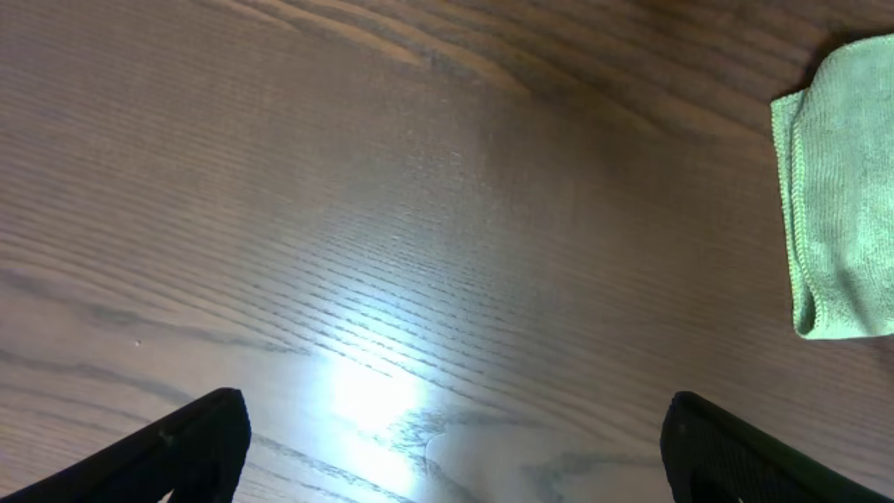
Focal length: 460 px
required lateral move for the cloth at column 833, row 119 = Right.
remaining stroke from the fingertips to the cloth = 16.9 cm.
